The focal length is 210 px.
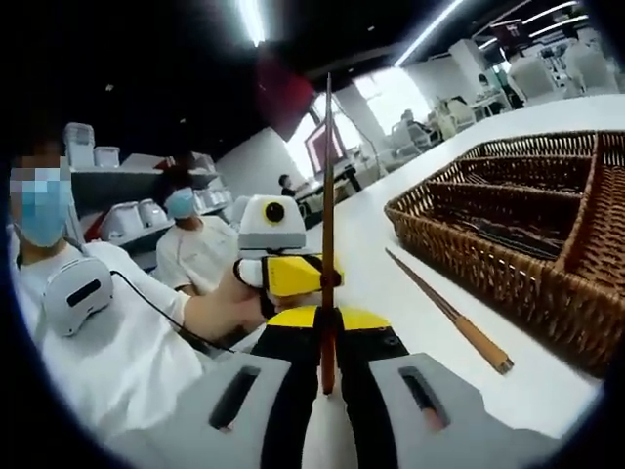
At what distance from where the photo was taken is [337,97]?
3612mm

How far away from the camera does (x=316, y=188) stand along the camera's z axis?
2.571ft

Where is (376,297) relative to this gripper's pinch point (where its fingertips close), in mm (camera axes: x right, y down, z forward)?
(44, 27, 77)

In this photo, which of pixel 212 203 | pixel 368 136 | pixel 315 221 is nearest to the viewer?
pixel 315 221

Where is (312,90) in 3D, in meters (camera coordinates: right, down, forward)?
(-0.042, -0.478, 0.656)

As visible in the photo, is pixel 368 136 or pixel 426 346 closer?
pixel 426 346

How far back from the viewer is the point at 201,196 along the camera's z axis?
2.048 meters

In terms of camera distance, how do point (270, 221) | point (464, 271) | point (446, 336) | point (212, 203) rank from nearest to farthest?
point (446, 336), point (464, 271), point (270, 221), point (212, 203)

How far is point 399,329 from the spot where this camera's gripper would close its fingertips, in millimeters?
65

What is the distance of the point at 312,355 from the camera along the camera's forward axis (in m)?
0.067

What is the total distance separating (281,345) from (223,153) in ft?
14.648

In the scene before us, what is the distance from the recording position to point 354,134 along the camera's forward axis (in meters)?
3.667

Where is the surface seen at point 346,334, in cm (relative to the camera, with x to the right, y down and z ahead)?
(1.0, 5.0, 8.0)

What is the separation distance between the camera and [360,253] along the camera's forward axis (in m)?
0.322

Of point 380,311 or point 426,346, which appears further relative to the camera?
point 380,311

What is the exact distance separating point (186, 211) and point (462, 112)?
3603 mm

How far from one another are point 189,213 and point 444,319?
91.3 cm

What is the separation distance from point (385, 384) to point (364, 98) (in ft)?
14.437

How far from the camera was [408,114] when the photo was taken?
3.299 meters

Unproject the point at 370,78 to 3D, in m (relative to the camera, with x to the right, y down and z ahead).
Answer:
(0.962, -2.937, 3.500)

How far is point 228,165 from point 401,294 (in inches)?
169.03

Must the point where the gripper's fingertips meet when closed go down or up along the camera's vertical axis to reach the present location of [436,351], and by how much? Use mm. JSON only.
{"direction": "down", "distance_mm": 36}

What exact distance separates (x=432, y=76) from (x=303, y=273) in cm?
516.9

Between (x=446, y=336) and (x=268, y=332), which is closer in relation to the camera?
(x=268, y=332)

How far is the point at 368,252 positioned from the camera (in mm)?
311

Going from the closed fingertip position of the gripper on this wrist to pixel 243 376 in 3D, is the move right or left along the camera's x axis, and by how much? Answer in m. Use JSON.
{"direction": "left", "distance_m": 0.038}

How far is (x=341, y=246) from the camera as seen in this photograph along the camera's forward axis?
394mm
